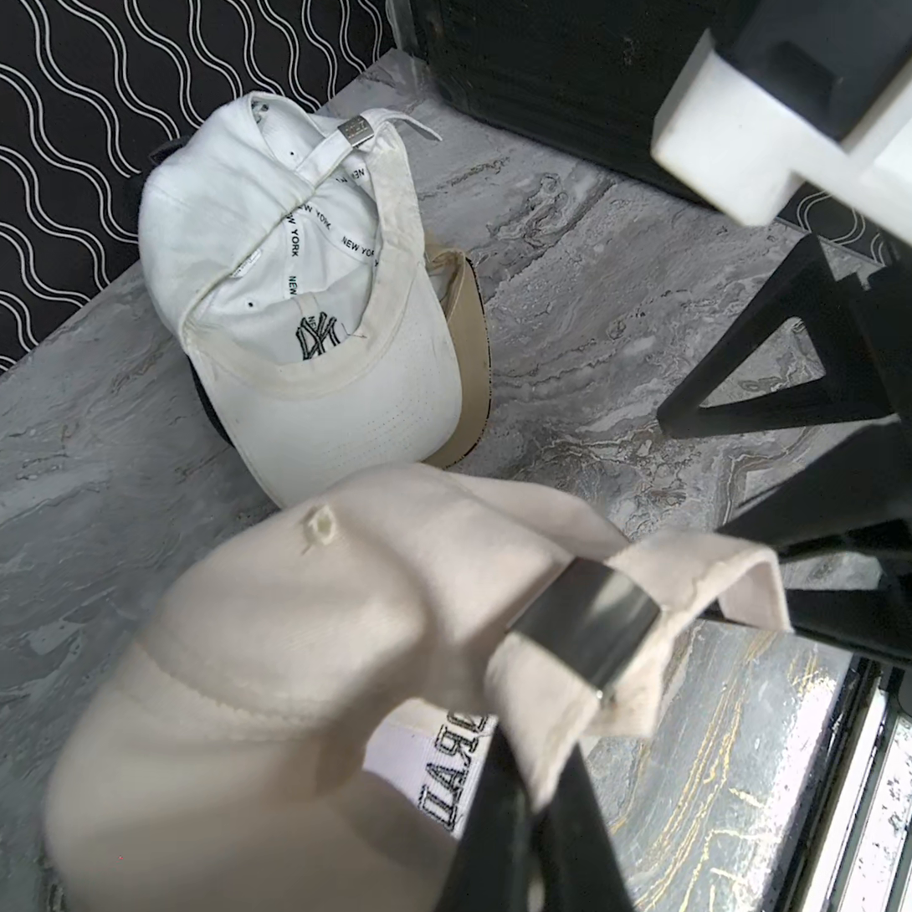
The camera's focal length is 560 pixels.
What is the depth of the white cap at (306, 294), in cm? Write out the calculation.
Actual size ~ 16.7 cm
Endpoints: (158, 313), (428, 279)
Size in pixels = sqrt((428 - 158)**2 + (313 - 279)**2) = 272 px
Distance from the camera = focal length * actual size / size in pixels = 560 * 16.7 / 272 = 34.4 cm
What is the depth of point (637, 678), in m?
0.08
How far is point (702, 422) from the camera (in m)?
0.21
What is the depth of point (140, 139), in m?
0.53
